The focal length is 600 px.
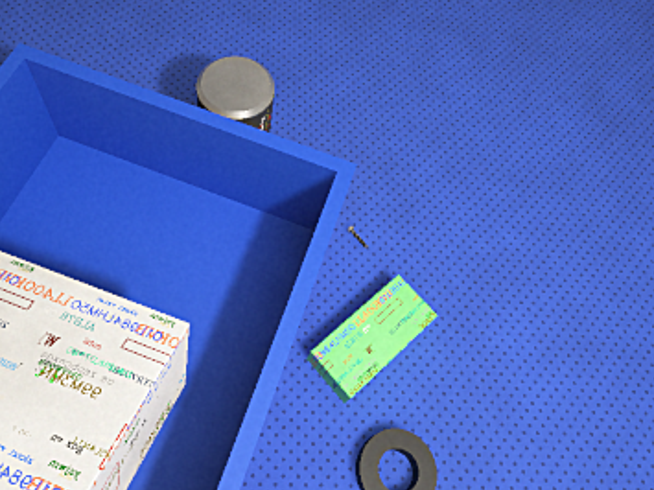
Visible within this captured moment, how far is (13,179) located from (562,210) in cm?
53.8

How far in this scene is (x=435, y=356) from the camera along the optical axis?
55.4 centimetres

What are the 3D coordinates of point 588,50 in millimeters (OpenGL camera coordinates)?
(316, 237, -731)

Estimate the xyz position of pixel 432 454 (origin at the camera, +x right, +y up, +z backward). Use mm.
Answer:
(82, -164, -502)

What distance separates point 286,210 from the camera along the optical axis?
0.56 metres

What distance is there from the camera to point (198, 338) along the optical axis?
0.52 m

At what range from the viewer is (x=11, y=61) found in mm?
467

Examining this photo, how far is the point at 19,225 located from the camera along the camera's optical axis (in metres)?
0.54

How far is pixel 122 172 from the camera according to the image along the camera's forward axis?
1.877ft

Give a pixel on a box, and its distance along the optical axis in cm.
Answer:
(371, 338), 51.9 cm

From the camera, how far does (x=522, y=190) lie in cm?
63.7

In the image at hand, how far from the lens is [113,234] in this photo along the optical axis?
54.7cm
